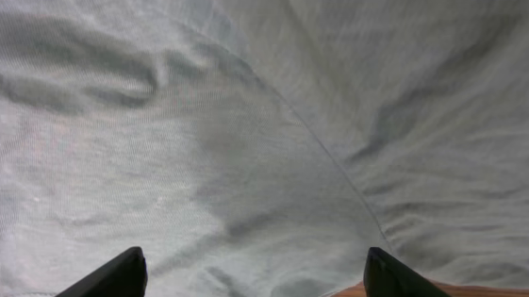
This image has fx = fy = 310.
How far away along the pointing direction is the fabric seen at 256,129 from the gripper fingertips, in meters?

Looks like 0.039m.

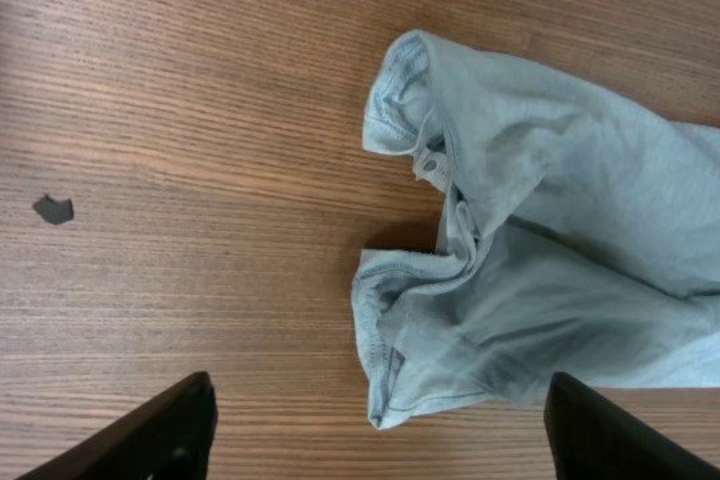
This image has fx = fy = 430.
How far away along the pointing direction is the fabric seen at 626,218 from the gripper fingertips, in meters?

Looks like 0.157m.

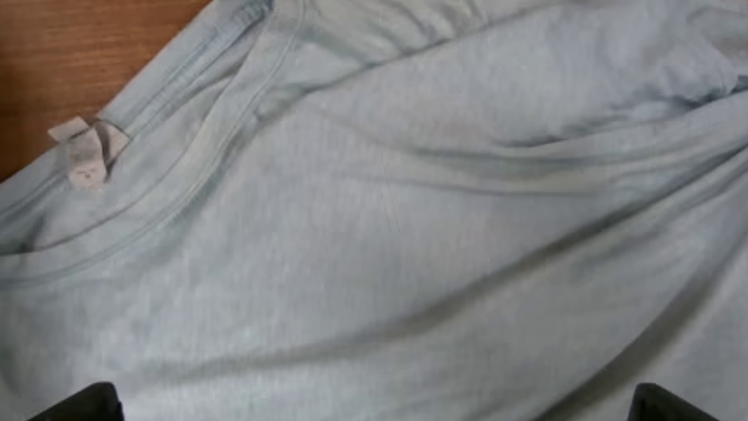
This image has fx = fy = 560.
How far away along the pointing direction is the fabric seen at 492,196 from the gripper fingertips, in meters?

Looks like 0.214m.

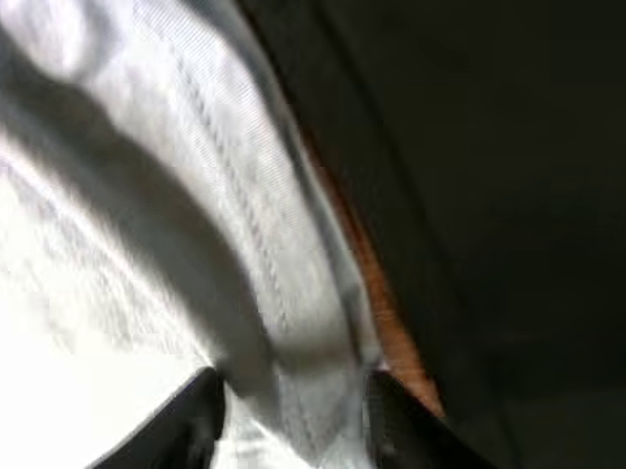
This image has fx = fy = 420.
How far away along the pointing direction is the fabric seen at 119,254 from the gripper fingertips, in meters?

Looks like 0.020m.

